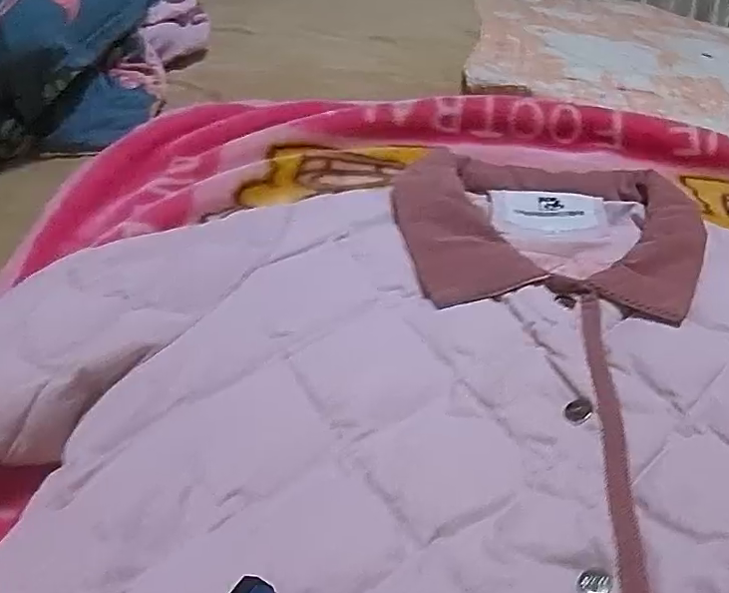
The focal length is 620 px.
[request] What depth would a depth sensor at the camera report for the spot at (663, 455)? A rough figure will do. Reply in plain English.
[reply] 27 centimetres, roughly.
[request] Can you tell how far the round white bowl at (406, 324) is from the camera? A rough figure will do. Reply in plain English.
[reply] I don't see any round white bowl in this image.
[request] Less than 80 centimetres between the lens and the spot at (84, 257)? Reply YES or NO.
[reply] YES
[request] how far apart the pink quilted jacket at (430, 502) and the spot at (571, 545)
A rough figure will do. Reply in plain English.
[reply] It's about 7 centimetres.
